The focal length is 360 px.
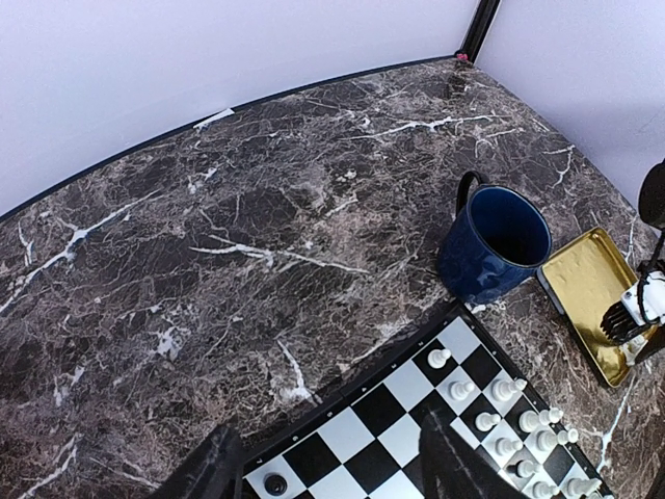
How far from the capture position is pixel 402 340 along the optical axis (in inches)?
11.94

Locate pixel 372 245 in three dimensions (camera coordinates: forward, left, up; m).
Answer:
(0.353, -0.048, 0.005)

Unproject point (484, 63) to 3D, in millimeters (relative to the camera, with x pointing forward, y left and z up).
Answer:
(682, -368, 426)

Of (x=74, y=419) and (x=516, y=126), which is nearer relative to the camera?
(x=74, y=419)

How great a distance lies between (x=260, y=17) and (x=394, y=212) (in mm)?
300

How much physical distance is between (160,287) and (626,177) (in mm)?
771

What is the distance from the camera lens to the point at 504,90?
58.8 centimetres

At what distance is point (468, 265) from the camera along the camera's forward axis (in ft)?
0.956

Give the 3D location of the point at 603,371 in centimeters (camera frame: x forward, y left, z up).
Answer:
(29.9, -31.4, -13.6)

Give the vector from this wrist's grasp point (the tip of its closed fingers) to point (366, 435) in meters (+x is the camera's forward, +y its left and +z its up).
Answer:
(0.149, -0.029, -0.084)

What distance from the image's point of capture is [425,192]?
0.402 m

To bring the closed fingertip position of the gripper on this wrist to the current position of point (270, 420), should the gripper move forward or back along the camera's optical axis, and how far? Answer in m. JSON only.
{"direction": "forward", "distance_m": 0.162}

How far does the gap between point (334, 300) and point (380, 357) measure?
2.55 inches

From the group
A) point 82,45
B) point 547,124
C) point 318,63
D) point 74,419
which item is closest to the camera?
point 74,419

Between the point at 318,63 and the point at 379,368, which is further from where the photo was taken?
the point at 318,63

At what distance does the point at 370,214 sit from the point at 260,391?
0.686 feet

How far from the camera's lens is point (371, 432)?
0.243 meters

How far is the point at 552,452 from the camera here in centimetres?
23.8

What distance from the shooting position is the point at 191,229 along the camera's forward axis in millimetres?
337

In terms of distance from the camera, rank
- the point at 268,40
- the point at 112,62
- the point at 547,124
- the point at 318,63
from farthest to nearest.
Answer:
1. the point at 547,124
2. the point at 318,63
3. the point at 268,40
4. the point at 112,62

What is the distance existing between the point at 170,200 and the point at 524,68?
28.21 inches

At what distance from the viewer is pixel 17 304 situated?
26.5 centimetres

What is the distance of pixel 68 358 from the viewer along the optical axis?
0.250 meters

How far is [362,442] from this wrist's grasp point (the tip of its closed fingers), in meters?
0.172

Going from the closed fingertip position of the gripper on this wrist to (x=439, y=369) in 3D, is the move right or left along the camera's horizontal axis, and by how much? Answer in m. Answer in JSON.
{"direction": "right", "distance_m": 0.093}

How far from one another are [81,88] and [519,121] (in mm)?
656
